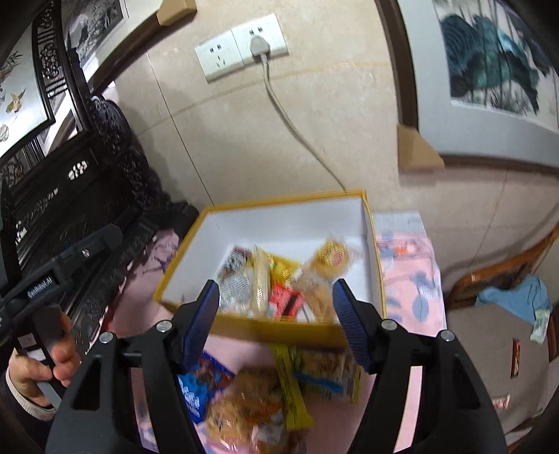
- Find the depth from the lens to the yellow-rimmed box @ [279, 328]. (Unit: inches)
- 8.9 inches
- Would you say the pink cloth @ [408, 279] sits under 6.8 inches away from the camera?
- No
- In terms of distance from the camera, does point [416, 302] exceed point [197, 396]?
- Yes
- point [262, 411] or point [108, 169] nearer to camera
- Point [262, 411]
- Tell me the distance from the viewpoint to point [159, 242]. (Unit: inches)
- 23.4 inches
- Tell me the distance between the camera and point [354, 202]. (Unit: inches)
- 13.9 inches
